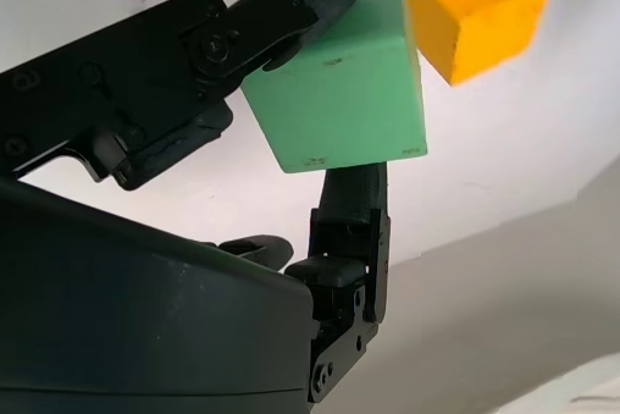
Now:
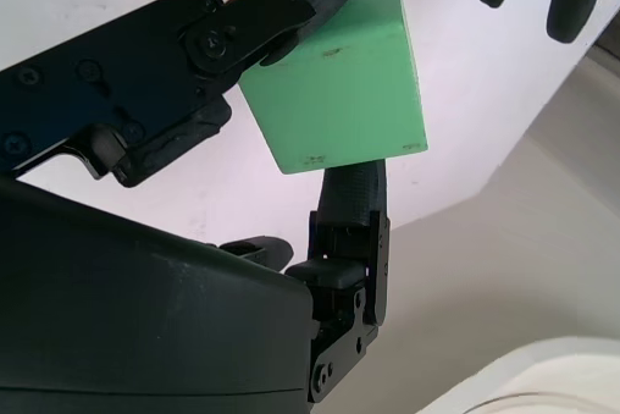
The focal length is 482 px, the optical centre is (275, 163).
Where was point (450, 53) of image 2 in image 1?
[582, 75]
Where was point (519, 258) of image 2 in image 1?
[609, 262]
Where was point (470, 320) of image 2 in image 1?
[553, 322]
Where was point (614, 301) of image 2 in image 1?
out of view
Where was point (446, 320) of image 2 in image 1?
[527, 319]
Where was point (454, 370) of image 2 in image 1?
[534, 370]
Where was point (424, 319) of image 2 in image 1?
[505, 316]
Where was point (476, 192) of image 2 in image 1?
[574, 197]
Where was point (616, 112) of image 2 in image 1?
out of view
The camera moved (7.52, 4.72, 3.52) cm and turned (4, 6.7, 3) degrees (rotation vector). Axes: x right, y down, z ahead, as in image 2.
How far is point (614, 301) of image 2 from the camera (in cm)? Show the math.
Match in image 1: out of view, so can't triangulate
Estimated depth: about 110.2 cm
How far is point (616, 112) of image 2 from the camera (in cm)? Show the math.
Match in image 1: out of view, so can't triangulate
Estimated depth: about 157.7 cm
